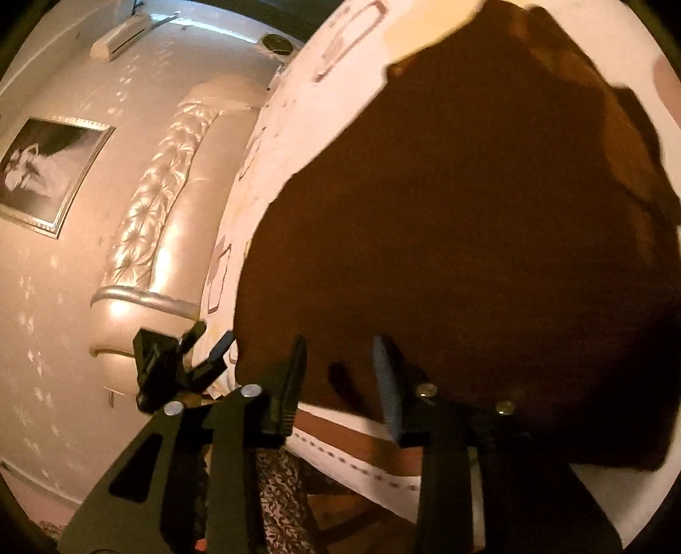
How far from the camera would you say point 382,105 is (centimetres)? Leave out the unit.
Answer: 17.9
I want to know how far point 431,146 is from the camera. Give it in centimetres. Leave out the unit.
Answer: 12.9
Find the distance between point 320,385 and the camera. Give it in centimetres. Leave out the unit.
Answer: 16.4
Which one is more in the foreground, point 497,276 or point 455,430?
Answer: point 455,430
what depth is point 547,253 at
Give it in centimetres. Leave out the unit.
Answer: 7.1
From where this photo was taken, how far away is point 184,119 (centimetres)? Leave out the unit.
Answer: 118.6
